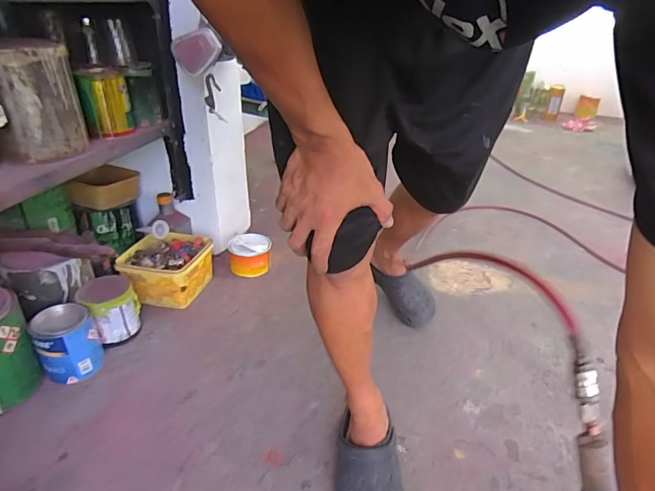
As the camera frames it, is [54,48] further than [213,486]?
Yes

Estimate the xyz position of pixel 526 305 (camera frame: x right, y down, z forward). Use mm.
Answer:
(571, 170, 1181)

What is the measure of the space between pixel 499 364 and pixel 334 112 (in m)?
0.807

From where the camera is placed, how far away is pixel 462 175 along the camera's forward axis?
2.119ft

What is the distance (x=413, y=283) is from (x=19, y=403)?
901mm

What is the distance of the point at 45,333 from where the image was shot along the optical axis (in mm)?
907

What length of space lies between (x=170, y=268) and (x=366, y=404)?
0.647 meters

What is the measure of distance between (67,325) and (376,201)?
2.431 feet

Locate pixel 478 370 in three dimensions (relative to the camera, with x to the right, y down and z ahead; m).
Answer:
(0.358, 0.295, 0.985)

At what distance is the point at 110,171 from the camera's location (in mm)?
1187

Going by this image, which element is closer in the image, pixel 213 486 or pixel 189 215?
pixel 213 486

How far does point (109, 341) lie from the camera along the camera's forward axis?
99.8 cm

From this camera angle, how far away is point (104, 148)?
0.998 meters

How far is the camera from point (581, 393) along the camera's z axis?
1.306ft

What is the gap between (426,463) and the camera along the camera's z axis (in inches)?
30.70

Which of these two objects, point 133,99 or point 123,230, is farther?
point 123,230

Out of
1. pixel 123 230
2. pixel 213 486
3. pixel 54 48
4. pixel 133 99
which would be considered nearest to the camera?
pixel 213 486

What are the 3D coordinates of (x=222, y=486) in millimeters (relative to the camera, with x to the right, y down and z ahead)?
(-177, 414, 748)

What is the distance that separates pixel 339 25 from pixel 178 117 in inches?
32.61

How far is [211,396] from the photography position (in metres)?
0.904

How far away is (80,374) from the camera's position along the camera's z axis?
93.6 cm

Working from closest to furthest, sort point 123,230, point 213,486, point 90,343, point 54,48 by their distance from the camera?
point 213,486
point 54,48
point 90,343
point 123,230

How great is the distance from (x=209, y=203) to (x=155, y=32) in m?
0.452
